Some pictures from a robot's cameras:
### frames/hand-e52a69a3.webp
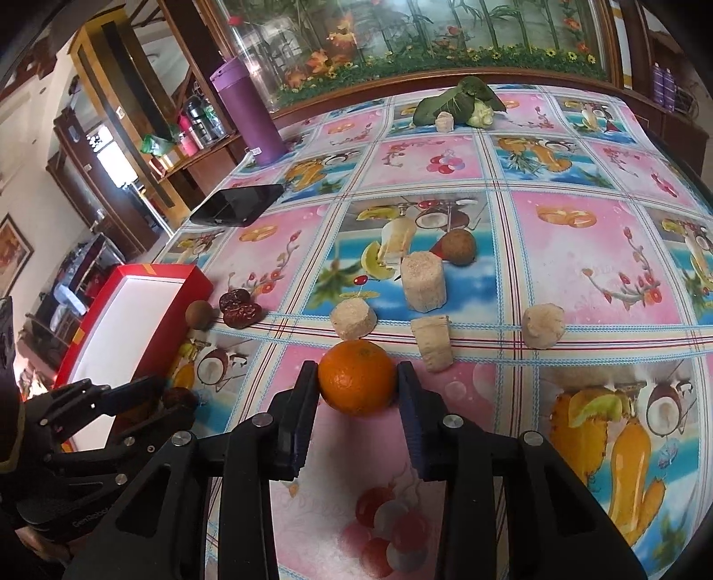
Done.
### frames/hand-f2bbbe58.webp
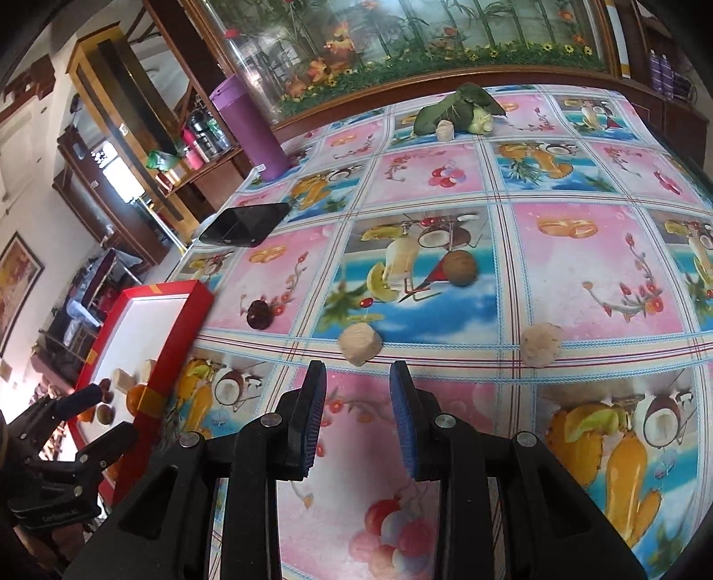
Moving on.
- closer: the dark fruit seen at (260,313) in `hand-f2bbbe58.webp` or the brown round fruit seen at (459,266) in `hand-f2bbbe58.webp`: The brown round fruit
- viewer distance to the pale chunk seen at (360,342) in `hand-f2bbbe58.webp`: 15.5 cm
